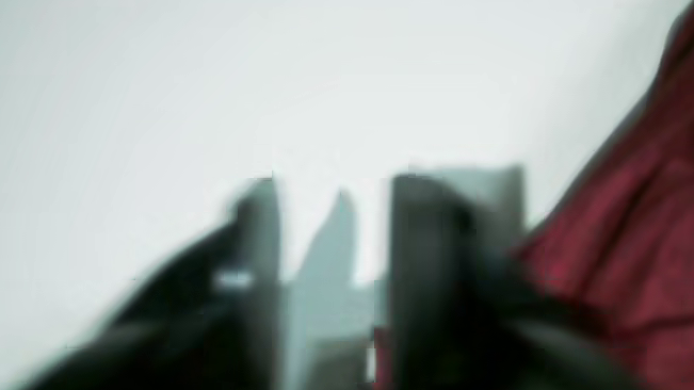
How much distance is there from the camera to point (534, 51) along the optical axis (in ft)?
0.57

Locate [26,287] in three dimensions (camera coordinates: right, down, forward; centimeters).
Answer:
(-12.0, 3.5, 21.5)

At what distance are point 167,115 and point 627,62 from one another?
151 millimetres

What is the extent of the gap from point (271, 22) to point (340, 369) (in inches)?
4.80

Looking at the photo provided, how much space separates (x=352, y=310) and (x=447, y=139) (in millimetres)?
58

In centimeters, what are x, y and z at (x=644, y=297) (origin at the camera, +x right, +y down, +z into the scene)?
(7.0, 2.4, 13.3)

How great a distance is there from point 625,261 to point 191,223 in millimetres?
135

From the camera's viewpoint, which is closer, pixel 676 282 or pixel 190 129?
pixel 676 282

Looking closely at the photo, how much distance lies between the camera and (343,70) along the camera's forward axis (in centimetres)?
19.5

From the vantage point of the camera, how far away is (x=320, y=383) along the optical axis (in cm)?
16.7

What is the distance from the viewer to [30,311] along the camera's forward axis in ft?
0.69

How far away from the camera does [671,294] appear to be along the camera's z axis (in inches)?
5.19

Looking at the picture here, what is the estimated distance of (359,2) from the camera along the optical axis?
0.20 m

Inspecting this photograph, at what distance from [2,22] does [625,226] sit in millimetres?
263

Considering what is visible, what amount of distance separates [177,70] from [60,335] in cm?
10.5

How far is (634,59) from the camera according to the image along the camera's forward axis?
16.4cm

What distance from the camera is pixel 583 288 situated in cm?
13.8

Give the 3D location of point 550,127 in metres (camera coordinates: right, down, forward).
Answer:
(0.058, -0.019, 0.167)

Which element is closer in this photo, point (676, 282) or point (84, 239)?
point (676, 282)

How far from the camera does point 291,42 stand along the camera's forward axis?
8.09 inches
